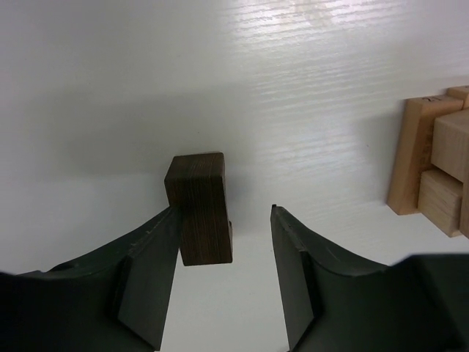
- In the picture, is moving to the tan block at pixel column 412, row 161 from the centre a move away from or towards the left edge?
- away from
- Along the image's horizontal, which way should someone push the tan block at pixel column 412, row 161 to move it toward the dark brown block at pixel column 194, row 181, left or right?
- left
